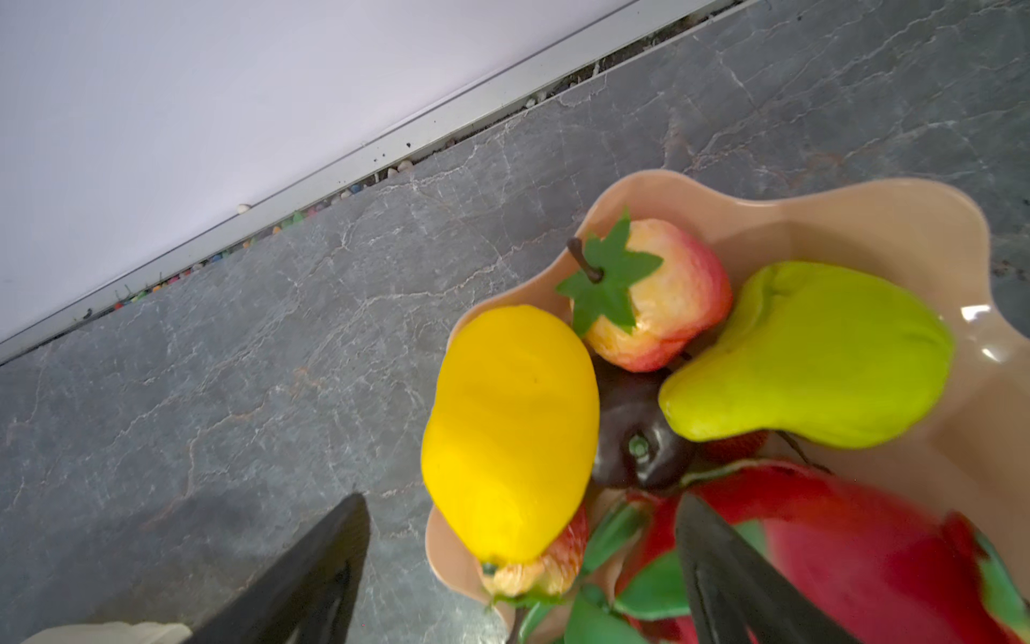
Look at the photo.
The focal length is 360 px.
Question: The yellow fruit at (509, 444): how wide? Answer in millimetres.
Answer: I'd estimate 54mm.

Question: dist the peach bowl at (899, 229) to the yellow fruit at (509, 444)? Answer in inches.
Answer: About 5.9in.

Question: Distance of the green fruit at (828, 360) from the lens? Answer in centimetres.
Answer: Estimated at 11.3cm.

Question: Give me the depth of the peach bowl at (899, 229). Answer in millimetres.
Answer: It's 125mm away.

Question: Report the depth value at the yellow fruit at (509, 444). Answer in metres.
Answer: Its depth is about 0.106m.

